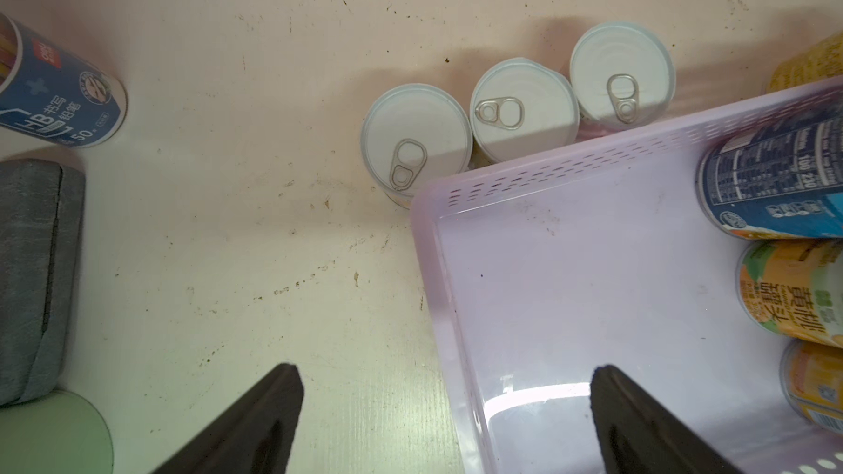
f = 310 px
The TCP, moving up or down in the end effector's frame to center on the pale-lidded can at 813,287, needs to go 5 cm down.
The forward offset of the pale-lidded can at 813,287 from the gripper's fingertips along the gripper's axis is 10 cm.
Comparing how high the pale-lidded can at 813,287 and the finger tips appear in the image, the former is higher.
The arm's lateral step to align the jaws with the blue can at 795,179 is 22 cm right.
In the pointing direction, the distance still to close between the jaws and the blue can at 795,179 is 12 cm.
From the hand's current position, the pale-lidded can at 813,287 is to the right.
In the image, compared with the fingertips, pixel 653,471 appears lower.
